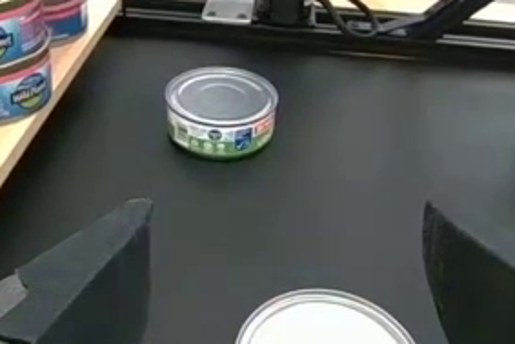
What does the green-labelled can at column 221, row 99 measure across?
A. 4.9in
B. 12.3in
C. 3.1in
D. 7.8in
C
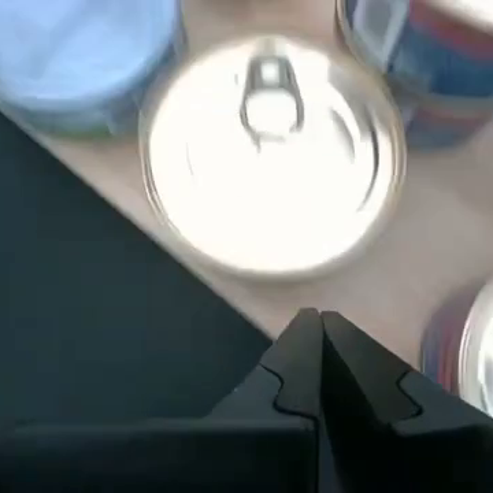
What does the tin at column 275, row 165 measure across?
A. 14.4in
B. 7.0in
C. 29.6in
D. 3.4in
D
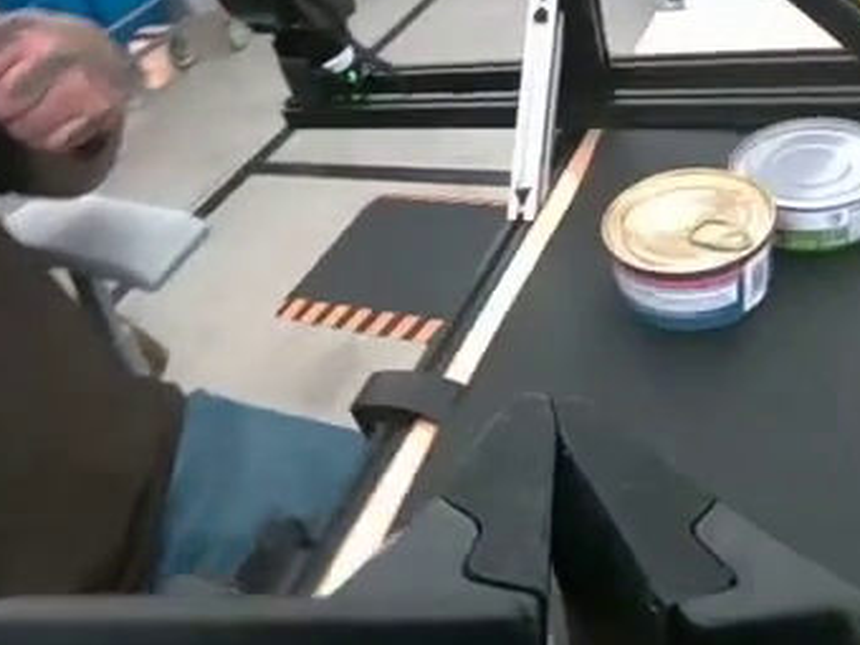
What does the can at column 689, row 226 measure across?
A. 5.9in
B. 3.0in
B
